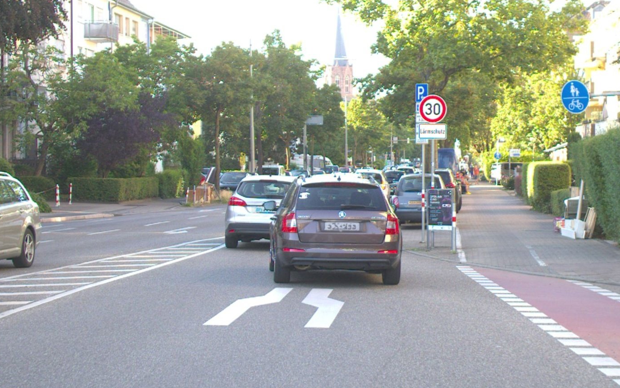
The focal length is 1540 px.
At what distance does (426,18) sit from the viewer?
47.7m

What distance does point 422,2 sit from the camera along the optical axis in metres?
48.2

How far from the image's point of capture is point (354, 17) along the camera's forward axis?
1984 inches

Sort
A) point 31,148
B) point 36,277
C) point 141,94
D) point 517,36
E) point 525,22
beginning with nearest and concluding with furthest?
point 36,277 < point 517,36 < point 525,22 < point 31,148 < point 141,94

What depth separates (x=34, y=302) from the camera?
17.9 metres

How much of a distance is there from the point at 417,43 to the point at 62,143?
81.0 ft

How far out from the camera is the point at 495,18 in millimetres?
47970

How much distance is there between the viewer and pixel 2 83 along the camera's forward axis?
6889 cm

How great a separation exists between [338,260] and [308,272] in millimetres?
584

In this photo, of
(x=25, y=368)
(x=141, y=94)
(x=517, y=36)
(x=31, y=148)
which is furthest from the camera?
(x=141, y=94)

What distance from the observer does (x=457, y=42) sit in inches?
1736

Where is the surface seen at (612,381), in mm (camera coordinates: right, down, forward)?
(2310, 1423, 11758)

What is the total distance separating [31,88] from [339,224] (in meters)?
48.7

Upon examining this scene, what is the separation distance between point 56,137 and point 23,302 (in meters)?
52.9

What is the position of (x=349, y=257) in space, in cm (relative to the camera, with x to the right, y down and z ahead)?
(51, 82, 1989)

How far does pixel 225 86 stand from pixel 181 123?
18.5 feet

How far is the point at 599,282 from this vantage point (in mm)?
23521

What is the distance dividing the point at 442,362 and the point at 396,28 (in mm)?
37388

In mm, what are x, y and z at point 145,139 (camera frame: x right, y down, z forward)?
(-7552, -2500, 70964)

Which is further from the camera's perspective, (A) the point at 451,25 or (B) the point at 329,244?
(A) the point at 451,25

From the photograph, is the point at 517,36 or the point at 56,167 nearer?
the point at 517,36

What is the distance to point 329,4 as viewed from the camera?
50101mm
